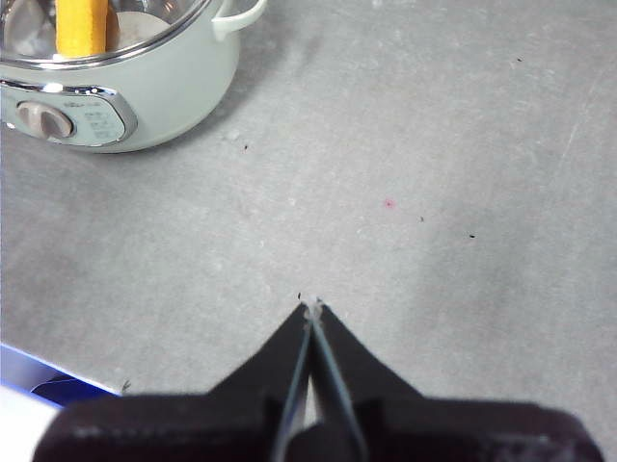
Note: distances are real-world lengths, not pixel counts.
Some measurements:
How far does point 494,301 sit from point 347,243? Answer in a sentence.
Point 494,301 lies at a distance from point 347,243 of about 15.2 centimeters.
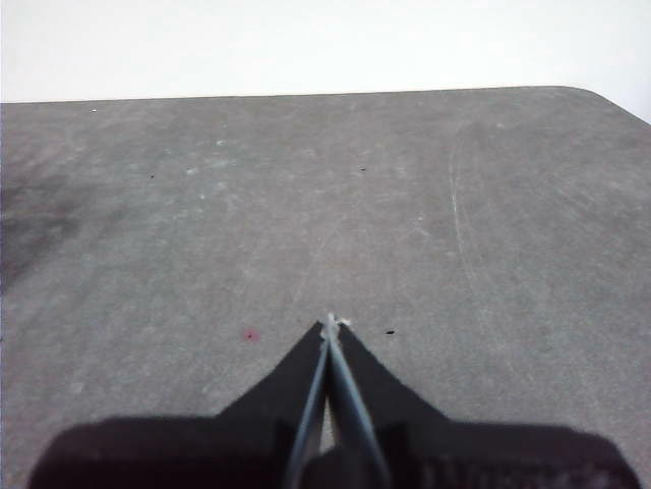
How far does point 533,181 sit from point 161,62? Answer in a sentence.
Point 533,181 lies at a distance from point 161,62 of about 55.3 centimeters.
